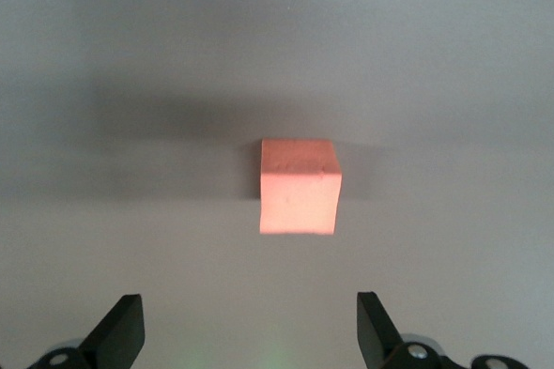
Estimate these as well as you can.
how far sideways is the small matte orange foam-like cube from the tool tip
Right by 32 mm.
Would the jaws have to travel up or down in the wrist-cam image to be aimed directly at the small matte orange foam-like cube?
Up.
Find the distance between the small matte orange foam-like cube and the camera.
279 mm.
